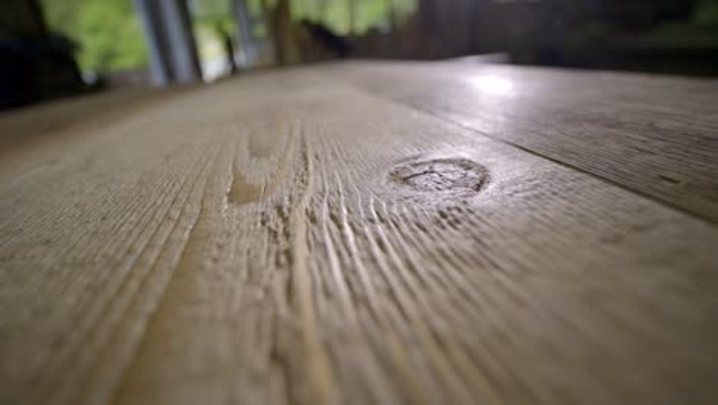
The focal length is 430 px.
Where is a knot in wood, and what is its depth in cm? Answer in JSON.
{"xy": [442, 175], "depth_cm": 13.3}
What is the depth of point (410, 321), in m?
0.080
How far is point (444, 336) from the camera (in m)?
0.076
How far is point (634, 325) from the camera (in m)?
0.074
